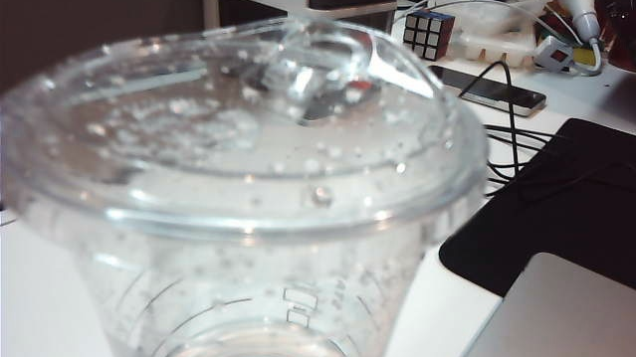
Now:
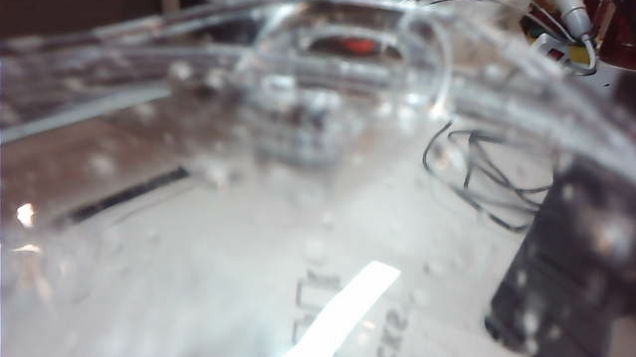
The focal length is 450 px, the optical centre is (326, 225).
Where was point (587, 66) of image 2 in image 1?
[592, 67]
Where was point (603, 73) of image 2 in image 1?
[606, 74]
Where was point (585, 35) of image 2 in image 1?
[593, 38]
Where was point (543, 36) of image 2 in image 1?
[550, 38]
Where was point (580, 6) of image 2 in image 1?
[591, 11]
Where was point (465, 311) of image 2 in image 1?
[426, 251]
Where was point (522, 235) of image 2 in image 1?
[487, 201]
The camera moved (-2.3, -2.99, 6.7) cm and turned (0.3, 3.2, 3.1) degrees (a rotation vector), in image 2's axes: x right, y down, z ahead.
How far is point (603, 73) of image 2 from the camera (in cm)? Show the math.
Match in image 1: (606, 74)
Lens distortion: small
Corrected for the turn = (606, 74) rotated by (-0.3, -3.2, -3.1) degrees = (564, 68)
Disparity in x = 564 − 603 = -39 px
Pixels from centre = 564 − 326 = 238 px
Depth = (focal length × move right − pixels from centre × move ahead) ÷ disparity = (450 × (-2.3) − 238 × 6.7) ÷ (-39) = (-1035 − 1594.6) ÷ (-39) = -2629.6 ÷ (-39) = 67.4 cm
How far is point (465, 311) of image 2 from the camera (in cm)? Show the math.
Match in image 1: (426, 251)
Lens distortion: small
Corrected for the turn = (426, 251) rotated by (-0.3, -3.2, -3.1) degrees = (401, 248)
Disparity in x = 401 − 465 = -64 px
Pixels from centre = 401 − 326 = 75 px
Depth = (focal length × move right − pixels from centre × move ahead) ÷ disparity = (450 × (-2.3) − 75 × 6.7) ÷ (-64) = (-1035 − 502.5) ÷ (-64) = -1537.5 ÷ (-64) = 24.0 cm
